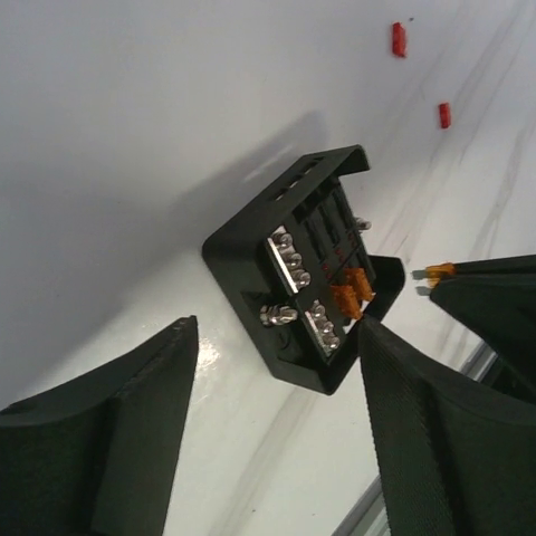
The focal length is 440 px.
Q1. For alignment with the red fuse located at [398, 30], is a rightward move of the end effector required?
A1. yes

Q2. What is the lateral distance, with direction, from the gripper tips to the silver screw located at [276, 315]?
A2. right by 0.6cm

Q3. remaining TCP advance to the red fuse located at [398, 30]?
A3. 21.9cm

